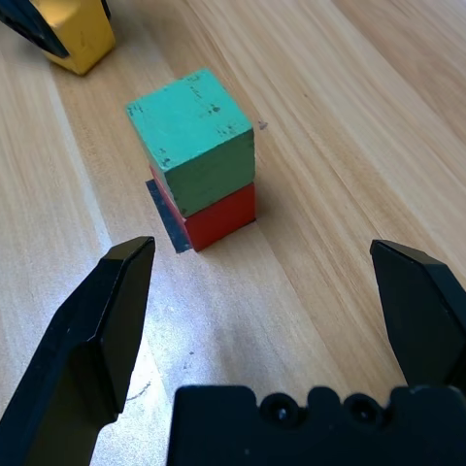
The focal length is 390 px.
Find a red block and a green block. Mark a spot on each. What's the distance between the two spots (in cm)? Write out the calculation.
Red block: at (222, 216), depth ≈ 19.5 cm
Green block: at (201, 135), depth ≈ 15.0 cm
Gap in the image plane ≈ 3.0 cm
Depth gap = 19.5 - 15.0 = 4.5 cm
Straight-line distance = sqrt(gap in the image plane^2 + depth gap^2) = sqrt(3.0^2 + 4.5^2) = 5.4 cm
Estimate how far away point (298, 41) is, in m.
0.280
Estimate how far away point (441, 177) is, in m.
0.224
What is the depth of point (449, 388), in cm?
6.2
